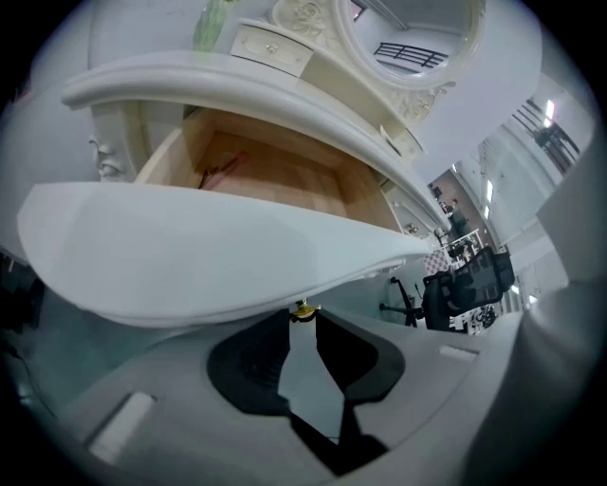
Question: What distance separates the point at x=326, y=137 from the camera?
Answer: 0.125 meters

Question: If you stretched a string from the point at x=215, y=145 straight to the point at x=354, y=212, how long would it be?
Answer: 0.280 meters

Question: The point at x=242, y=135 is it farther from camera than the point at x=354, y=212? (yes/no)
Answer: No

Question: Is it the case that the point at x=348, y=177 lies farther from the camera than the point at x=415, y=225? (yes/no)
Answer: No

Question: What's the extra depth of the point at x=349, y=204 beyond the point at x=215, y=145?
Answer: 0.130 meters

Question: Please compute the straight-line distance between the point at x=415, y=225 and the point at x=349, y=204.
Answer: 0.264 meters

